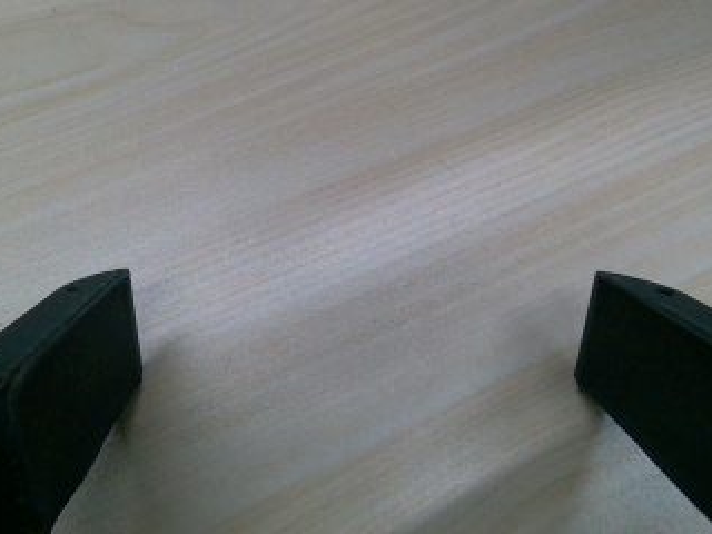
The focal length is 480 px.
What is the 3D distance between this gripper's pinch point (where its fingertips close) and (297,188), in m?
0.030

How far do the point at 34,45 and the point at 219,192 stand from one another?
0.080m

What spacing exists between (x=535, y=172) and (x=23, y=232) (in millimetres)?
127

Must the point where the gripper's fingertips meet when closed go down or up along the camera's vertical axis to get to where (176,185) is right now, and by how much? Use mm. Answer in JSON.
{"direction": "up", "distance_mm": 27}

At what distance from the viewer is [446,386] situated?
100 millimetres

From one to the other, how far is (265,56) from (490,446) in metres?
0.117

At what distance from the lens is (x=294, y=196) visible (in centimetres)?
11.7

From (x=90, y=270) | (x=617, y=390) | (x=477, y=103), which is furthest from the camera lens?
(x=477, y=103)

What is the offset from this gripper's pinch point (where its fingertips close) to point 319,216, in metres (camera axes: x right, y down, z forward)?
(-0.009, -0.018, 0.002)

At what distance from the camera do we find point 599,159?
0.130 metres

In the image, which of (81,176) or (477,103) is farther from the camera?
(477,103)

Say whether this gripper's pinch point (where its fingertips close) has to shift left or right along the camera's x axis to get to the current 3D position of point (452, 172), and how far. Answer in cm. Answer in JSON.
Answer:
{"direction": "right", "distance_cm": 2.4}

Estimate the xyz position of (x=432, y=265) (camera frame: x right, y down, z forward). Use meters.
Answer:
(0.017, 0.000, 0.112)

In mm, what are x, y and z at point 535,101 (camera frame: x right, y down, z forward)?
(49, -46, 138)

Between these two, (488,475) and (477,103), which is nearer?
(488,475)

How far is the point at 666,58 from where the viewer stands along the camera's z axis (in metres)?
0.149

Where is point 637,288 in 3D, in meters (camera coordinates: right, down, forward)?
(0.045, 0.003, 0.081)

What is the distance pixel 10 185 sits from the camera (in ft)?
0.368

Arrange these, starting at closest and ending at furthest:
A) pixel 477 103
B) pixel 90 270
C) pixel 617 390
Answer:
pixel 617 390, pixel 90 270, pixel 477 103

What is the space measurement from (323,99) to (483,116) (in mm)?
44

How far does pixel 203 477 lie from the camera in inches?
3.46

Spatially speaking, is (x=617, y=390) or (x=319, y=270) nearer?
(x=617, y=390)

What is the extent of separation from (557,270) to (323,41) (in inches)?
3.64

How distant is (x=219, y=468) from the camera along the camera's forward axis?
0.089 meters

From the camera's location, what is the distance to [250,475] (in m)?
0.089

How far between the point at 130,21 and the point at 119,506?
13.5 centimetres

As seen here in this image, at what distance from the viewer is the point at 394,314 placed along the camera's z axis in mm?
106
